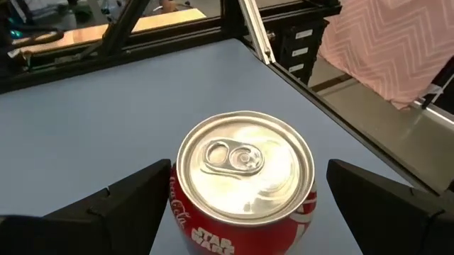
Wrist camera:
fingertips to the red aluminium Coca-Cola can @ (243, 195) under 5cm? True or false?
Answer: True.
